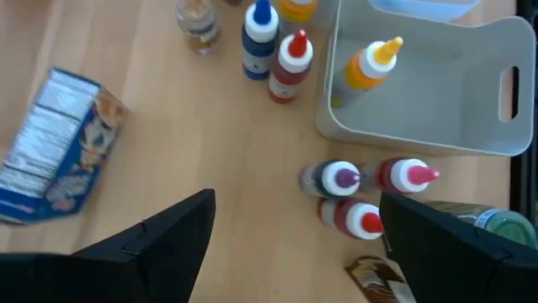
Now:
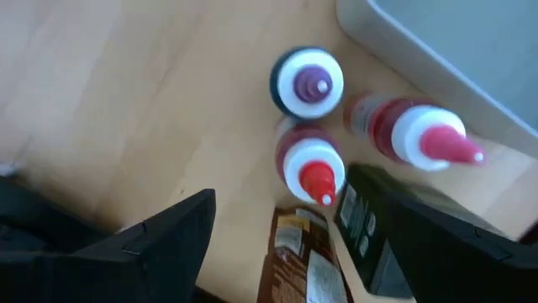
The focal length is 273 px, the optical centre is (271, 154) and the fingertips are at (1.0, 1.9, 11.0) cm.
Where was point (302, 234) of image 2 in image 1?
[375, 272]
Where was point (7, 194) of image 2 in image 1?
out of view
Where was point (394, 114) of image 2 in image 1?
[387, 171]
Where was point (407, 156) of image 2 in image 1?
[407, 189]
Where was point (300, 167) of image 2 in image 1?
[360, 221]
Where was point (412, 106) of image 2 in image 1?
[393, 163]
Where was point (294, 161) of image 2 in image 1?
[355, 220]
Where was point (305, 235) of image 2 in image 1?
[377, 272]
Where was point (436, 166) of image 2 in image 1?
[423, 187]
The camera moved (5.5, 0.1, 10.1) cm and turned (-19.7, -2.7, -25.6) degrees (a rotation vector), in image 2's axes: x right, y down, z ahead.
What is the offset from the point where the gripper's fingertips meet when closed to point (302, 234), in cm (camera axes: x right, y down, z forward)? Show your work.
Match in image 1: (375, 272)
Lens distortion: small
Without the rotation = (375, 272) rotated by (19.7, 2.7, 25.6) degrees = (341, 207)
Parallax in x = 341 - 302 = 39 px
Pixels from centre = 341 - 271 = 70 px
Depth = (focal length * move right - pixels from centre * move ahead) / parallax = (273 * 5.5 - 70 * 10.1) / 39 = (1501.5 - 707) / 39 = 794.5 / 39 = 20.4 cm
Right of the camera = (x - centre x) * depth / focal length = (302 - 271) * 20.4 / 273 = 2.3 cm
Down from the camera = (y - centre y) * depth / focal length = (234 - 154) * 20.4 / 273 = 6.0 cm
From the fingertips = (right, down, depth) - fingertips = (2.3, 6.0, 20.4) - (1.0, 1.9, 11.0) = (1.3, 4.1, 9.4) cm
Between the fingers? no
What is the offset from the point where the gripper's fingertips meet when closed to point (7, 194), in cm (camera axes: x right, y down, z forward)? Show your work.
Match in image 1: out of view, so can't triangulate
Depth ≈ 20.5 cm
Right of the camera ≈ -20.1 cm
Down from the camera ≈ 3.1 cm
From the fingertips = (right, down, depth) - fingertips = (-20.1, 3.1, 20.5) - (1.0, 1.9, 11.0) = (-21.1, 1.2, 9.5) cm
Between the fingers? no
